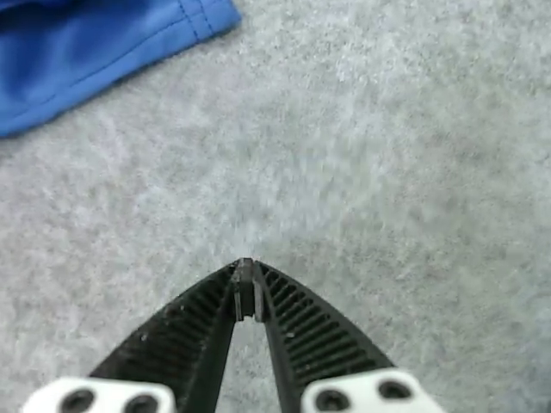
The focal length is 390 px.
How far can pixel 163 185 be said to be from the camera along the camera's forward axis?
5.90 inches

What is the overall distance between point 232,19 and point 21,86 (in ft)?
0.264

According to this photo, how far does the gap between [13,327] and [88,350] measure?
2.9 cm

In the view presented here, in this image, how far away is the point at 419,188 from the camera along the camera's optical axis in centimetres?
15.3

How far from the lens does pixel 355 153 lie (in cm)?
15.3

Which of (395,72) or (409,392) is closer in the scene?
(409,392)

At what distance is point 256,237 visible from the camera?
151mm

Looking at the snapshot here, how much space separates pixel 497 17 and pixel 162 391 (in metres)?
0.176

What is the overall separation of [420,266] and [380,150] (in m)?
0.048

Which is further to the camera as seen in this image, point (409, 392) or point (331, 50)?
point (331, 50)

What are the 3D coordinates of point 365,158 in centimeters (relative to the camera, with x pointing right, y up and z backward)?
(3.8, 1.7, -15.3)

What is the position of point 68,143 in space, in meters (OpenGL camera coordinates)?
(-0.075, 0.022, -0.149)

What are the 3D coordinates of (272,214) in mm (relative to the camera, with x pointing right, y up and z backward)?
(2, -5, -151)

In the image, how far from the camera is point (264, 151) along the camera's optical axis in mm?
151

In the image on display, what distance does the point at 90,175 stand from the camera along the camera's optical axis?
14.9cm

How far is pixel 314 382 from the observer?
0.079 m

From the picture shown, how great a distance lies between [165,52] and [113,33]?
0.066 ft

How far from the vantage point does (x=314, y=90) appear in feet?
0.501

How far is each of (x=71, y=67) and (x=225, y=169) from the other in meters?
0.067

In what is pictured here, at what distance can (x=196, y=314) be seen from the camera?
0.102m
